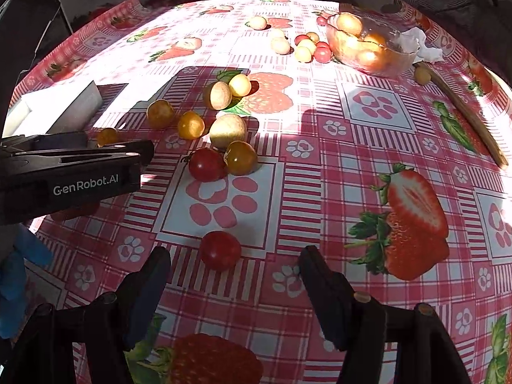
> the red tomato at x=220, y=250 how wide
2.1 cm.
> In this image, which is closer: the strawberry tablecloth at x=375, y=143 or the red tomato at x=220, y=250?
The red tomato.
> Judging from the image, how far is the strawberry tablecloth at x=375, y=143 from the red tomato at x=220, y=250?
14.6 cm.
